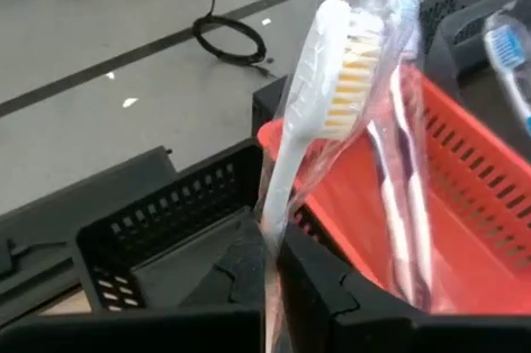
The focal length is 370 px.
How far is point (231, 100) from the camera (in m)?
1.381
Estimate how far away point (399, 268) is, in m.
0.186
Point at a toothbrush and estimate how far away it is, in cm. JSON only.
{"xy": [333, 78], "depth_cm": 8.1}
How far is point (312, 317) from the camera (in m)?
0.069
